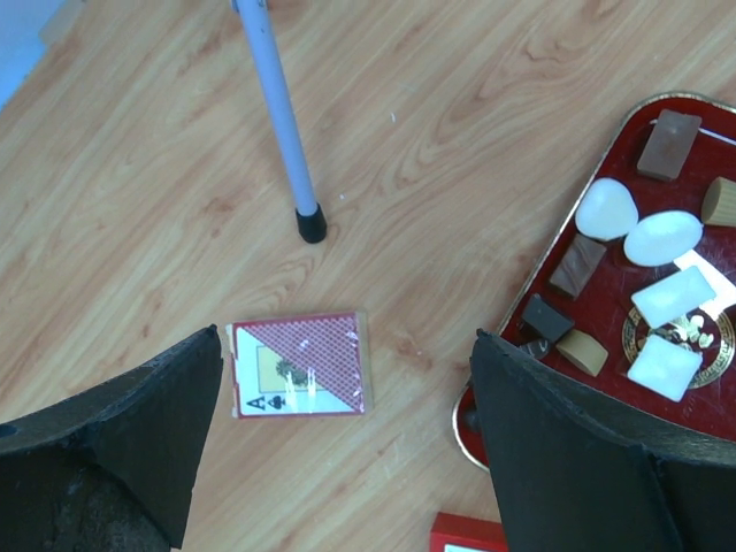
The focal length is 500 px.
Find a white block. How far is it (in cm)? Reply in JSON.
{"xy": [665, 367], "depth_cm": 26.1}
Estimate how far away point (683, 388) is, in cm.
25.8
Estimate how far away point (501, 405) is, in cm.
12.1
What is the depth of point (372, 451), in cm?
32.6
